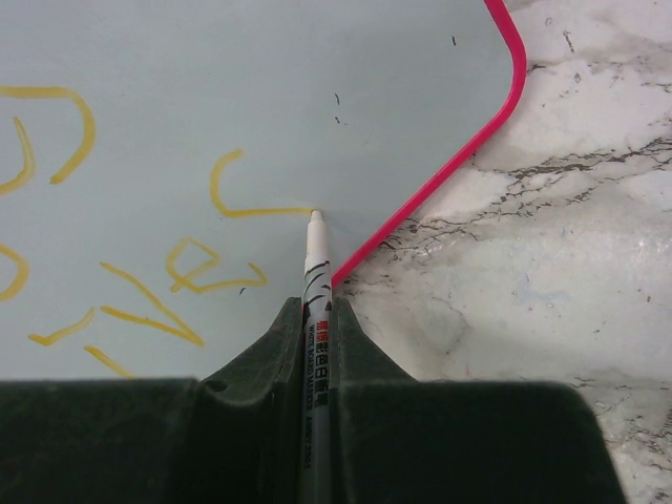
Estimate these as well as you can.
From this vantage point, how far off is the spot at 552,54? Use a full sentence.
Seen from the camera, the spot at 552,54 lies at a depth of 189 mm.
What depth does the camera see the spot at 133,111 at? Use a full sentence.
The camera sees the spot at 133,111 at a depth of 142 mm.
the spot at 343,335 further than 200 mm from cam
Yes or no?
No
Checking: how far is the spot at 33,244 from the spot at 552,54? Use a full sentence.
The vector from the spot at 33,244 to the spot at 552,54 has a length of 237 mm.
